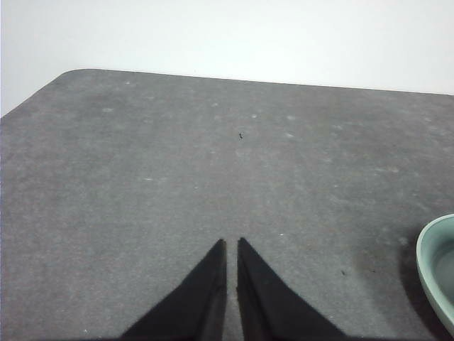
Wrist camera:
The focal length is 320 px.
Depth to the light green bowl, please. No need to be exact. 0.30 m.
